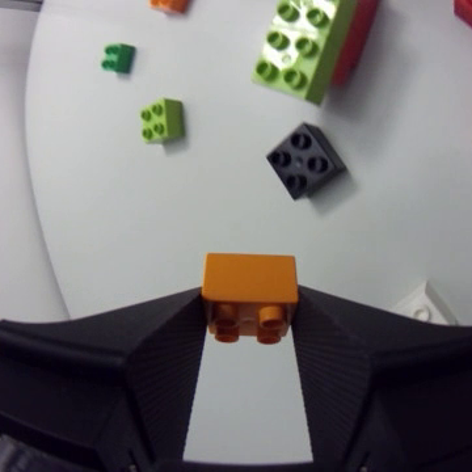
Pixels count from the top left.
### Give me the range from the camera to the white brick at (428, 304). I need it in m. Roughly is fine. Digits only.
0.12

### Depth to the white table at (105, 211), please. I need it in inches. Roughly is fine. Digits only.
13

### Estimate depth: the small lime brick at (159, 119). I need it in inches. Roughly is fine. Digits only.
9

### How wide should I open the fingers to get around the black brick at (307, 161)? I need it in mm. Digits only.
34

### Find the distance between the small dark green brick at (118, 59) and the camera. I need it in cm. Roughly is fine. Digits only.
26

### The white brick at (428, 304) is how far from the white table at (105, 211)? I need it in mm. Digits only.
337

